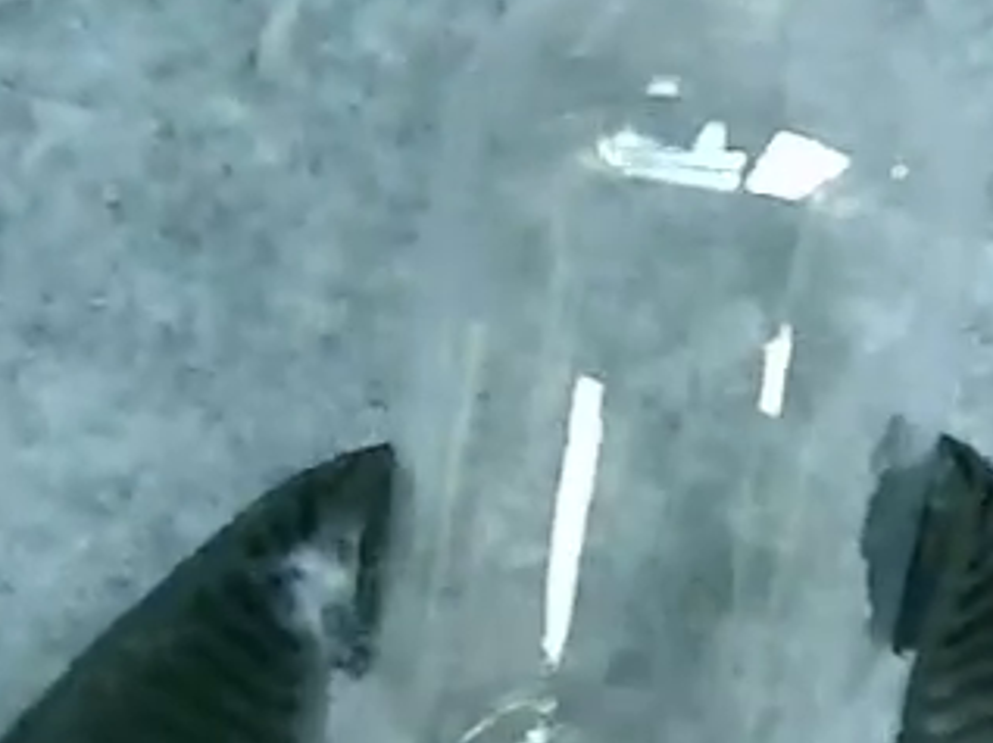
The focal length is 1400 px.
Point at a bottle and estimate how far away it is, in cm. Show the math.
Location: (697, 248)
Endpoints: (413, 360), (933, 434)
Size in pixels = sqrt((933 - 413)^2 + (434 - 360)^2) = 525 px
Physical size: about 4.8 cm
Depth = focal length * physical size / size in pixels = 1400 * 4.8 / 525 = 12.8 cm
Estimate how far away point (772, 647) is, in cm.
13.2
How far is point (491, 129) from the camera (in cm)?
12.3
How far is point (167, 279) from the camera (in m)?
0.126
